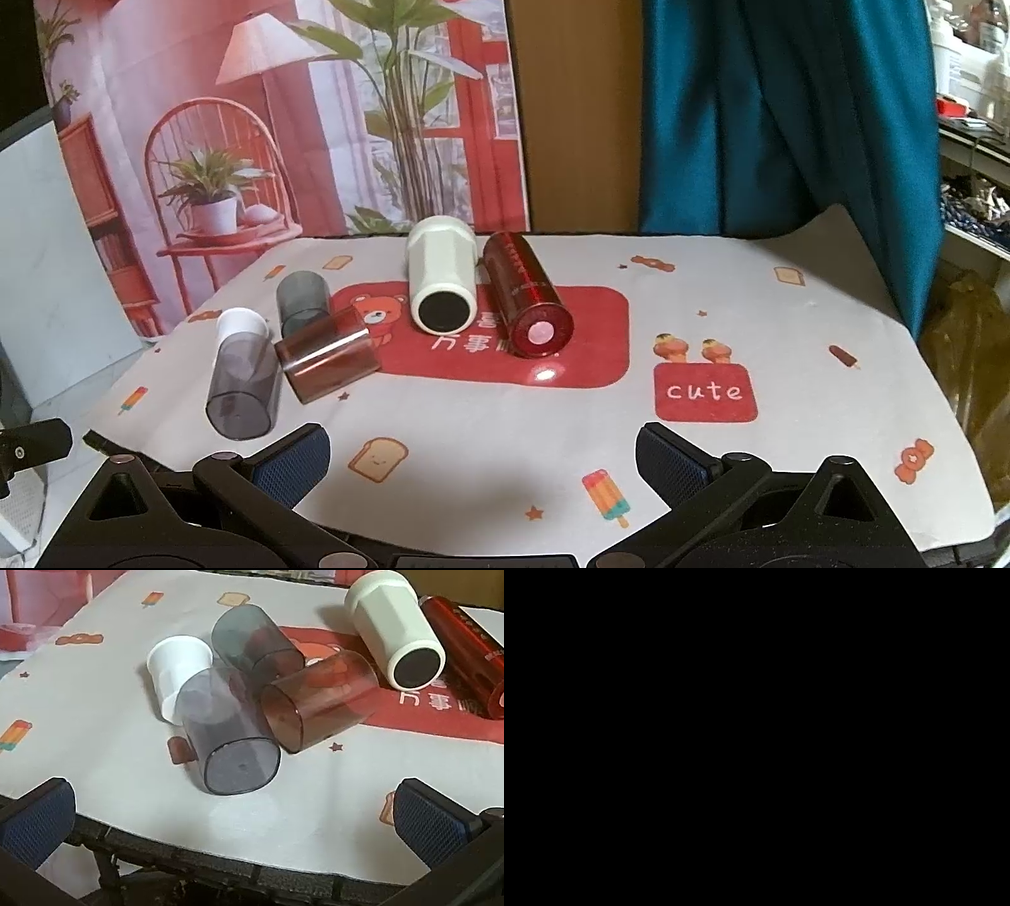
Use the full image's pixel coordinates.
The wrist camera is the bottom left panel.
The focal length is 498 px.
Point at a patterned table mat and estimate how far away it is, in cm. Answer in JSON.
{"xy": [374, 787], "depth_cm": 38.1}
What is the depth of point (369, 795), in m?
0.374
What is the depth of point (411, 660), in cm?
47.0
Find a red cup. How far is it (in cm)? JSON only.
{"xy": [477, 654], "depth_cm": 46.6}
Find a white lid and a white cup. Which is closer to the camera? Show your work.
White lid: at (177, 671), depth ≈ 43.3 cm
White cup: at (393, 628), depth ≈ 47.9 cm
Depths: 43.3 < 47.9
Closer: white lid
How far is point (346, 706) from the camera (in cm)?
41.4
